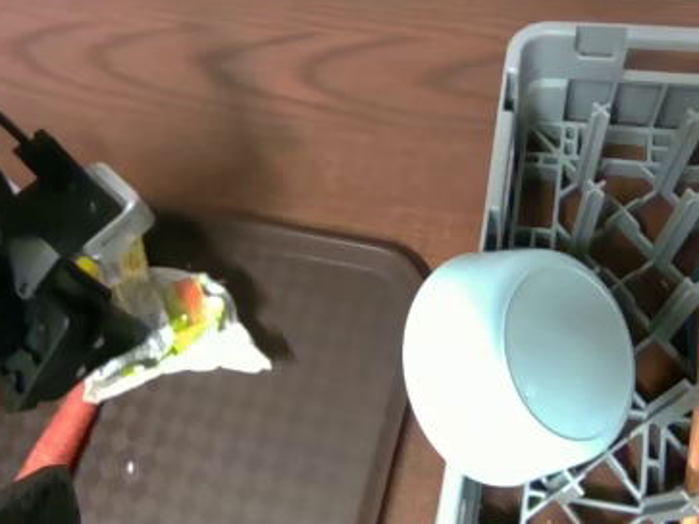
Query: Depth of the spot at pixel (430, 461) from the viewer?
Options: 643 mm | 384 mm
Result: 384 mm
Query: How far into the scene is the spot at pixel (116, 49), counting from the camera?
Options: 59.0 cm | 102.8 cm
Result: 59.0 cm
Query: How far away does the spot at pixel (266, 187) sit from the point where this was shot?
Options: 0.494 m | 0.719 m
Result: 0.494 m
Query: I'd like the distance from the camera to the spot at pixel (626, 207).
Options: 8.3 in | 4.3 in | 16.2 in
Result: 16.2 in
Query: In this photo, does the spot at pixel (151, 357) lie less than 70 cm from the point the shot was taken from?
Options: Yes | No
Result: Yes
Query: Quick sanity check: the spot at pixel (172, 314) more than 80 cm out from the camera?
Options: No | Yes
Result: No
